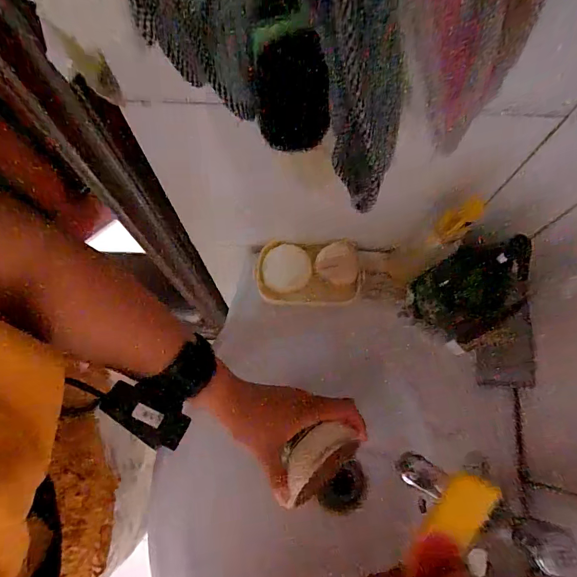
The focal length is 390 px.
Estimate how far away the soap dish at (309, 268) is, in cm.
49.0
